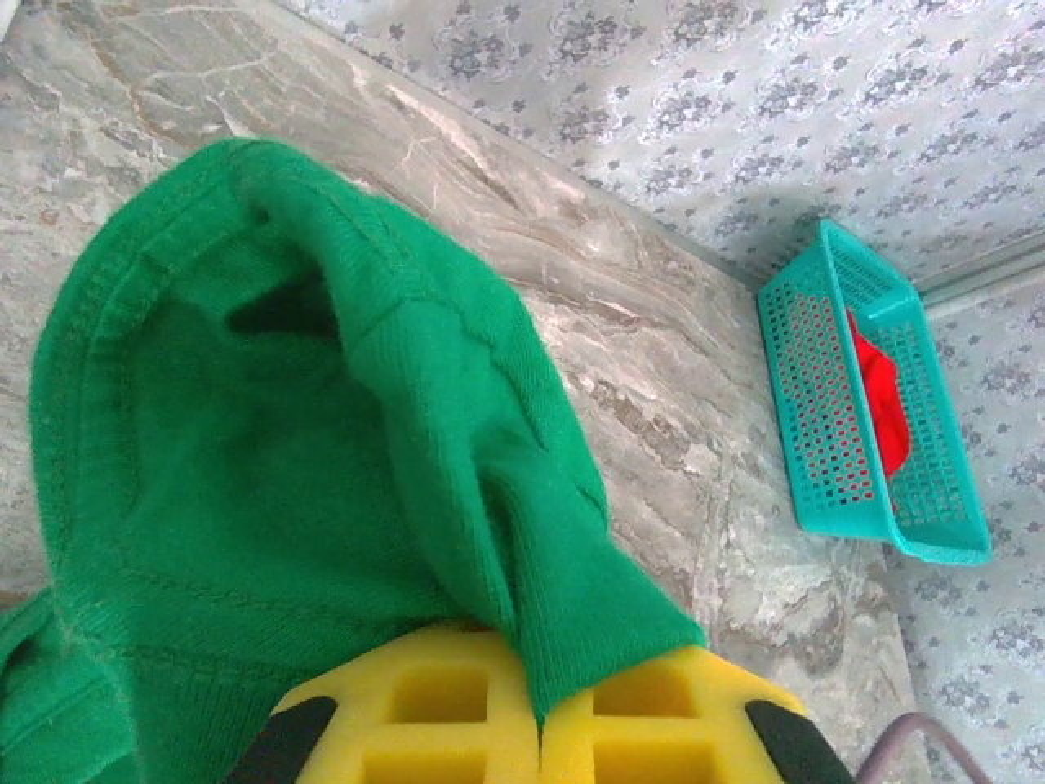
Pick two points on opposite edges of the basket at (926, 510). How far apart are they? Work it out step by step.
Actual span ≈ 31.6 cm
Edge pixels: (811, 245), (900, 549)
Apparent span = √((900 - 811)² + (549 - 245)²) = 317 px
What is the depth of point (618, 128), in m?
0.566
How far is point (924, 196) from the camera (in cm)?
66.7
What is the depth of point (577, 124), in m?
0.560
